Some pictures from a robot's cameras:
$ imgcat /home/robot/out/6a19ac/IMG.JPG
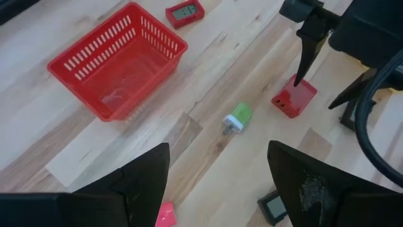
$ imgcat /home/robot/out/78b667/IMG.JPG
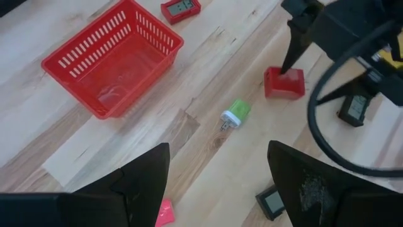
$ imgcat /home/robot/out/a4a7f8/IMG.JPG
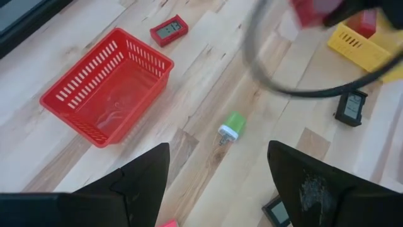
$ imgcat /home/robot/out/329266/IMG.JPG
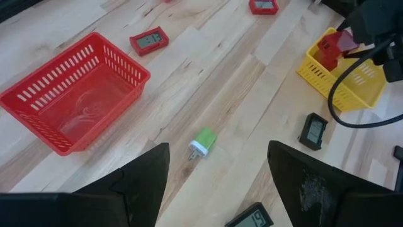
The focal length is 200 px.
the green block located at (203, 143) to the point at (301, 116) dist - 21.2 centimeters
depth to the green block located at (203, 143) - 30.2 centimeters
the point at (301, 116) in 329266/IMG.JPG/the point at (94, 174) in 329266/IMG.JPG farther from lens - the point at (301, 116) in 329266/IMG.JPG
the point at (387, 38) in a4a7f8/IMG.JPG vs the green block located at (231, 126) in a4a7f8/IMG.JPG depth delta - 9.9 centimeters
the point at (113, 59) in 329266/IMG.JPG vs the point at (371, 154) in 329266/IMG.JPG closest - the point at (113, 59) in 329266/IMG.JPG
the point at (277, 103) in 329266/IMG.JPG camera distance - 39.0 centimeters
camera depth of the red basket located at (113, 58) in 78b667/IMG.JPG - 32.5 centimeters
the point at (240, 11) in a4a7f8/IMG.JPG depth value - 41.3 centimeters
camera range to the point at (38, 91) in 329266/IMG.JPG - 27.8 centimeters
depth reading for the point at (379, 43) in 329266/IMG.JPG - 28.0 centimeters
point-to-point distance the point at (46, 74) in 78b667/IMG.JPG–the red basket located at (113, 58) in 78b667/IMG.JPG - 10.3 centimeters
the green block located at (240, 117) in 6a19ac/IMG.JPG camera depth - 29.6 centimeters
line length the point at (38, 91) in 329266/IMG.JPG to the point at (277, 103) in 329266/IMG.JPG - 38.6 centimeters
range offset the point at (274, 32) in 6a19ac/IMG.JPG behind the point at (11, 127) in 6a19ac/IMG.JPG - 9.7 centimeters
